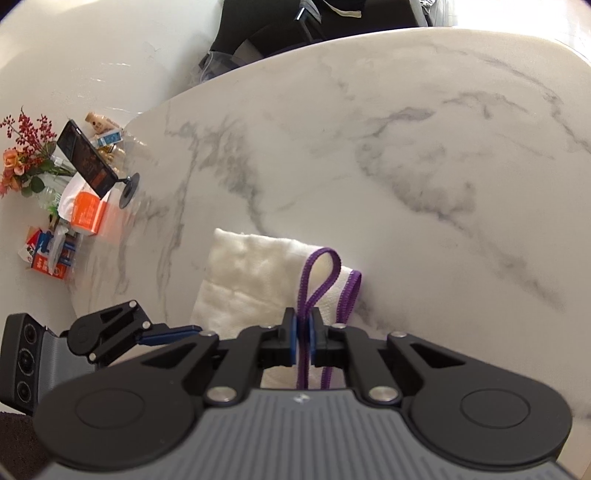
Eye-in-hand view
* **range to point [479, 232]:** 5.9 inches
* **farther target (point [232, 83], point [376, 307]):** Point [232, 83]
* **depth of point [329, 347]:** 3.7 inches
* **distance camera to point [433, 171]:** 7.0 inches
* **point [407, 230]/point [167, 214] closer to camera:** Point [407, 230]
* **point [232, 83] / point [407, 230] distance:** 15.8 inches
